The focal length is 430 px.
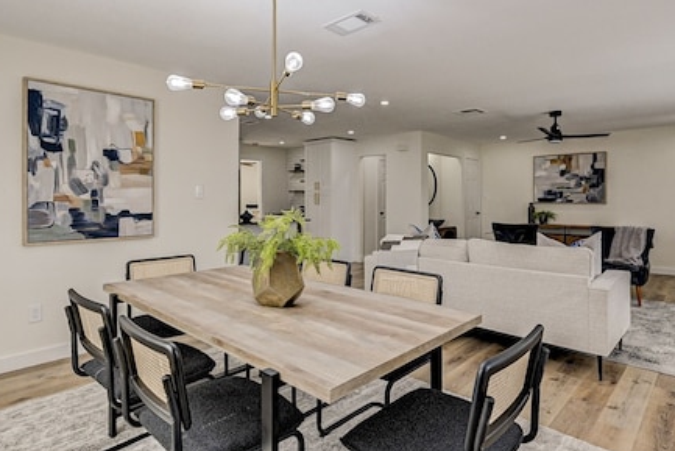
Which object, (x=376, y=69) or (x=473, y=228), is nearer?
(x=376, y=69)

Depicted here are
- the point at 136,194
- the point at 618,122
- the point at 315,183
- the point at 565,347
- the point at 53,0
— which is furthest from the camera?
the point at 315,183

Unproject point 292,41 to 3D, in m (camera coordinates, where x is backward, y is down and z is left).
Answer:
(-2.99, -1.32, 0.32)

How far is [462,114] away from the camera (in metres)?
5.55

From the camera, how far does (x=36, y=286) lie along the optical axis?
3240 mm

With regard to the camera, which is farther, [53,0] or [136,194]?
[136,194]

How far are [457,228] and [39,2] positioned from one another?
7125mm

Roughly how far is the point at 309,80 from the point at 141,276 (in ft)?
7.54

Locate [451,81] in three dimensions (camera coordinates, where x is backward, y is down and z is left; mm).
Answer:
(-4030, -1398, -1110)

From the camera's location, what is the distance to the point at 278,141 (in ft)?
27.5

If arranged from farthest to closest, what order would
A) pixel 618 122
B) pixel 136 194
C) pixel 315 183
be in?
pixel 315 183 > pixel 618 122 > pixel 136 194

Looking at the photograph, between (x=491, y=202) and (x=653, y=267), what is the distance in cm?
283

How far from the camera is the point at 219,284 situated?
7.87 ft

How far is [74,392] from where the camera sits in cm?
278

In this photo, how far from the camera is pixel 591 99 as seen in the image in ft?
15.0

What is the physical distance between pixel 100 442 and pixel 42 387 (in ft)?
3.14

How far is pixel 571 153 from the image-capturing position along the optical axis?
23.8 ft

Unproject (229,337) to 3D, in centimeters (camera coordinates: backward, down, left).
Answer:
(-153, 39, 37)

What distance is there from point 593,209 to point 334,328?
277 inches

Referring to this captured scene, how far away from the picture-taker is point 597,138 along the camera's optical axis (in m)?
6.98

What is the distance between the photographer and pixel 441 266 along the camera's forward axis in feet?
11.7

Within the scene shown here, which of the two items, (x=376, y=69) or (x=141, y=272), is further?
(x=376, y=69)

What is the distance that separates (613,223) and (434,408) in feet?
22.4
